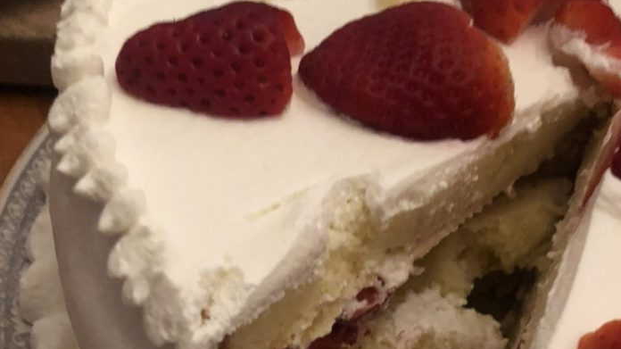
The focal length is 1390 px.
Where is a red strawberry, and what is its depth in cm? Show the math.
Location: (414, 73)
Endpoints: (302, 58), (510, 88)
Apparent size = √((510 − 302)² + (88 − 58)²) = 210 px
Physical size ≈ 4.2 cm
Depth = focal length × physical size / apparent size = 1390 × 4.2 / 210 = 27.8 cm
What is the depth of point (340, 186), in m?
0.271
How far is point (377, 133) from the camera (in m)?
0.281
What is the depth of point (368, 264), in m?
0.290
